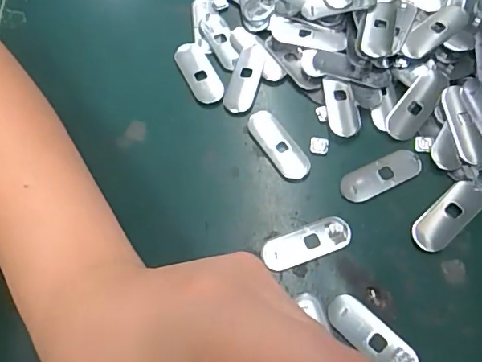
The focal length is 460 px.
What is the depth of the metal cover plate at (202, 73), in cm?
30.3
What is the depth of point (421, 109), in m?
0.28
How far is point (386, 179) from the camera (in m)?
0.27
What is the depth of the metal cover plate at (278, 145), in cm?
27.9
